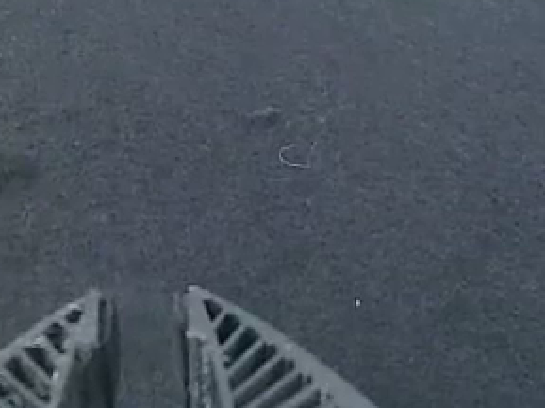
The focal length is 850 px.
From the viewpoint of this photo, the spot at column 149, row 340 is 9.0 in away.
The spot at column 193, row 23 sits 12.4 in from the camera.
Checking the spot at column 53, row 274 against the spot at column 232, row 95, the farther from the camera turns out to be the spot at column 232, row 95.
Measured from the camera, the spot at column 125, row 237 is 9.8 in away.
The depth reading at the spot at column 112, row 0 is 12.7 in.
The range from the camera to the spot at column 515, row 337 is 9.4 in.
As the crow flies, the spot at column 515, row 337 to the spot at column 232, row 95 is 4.7 in.
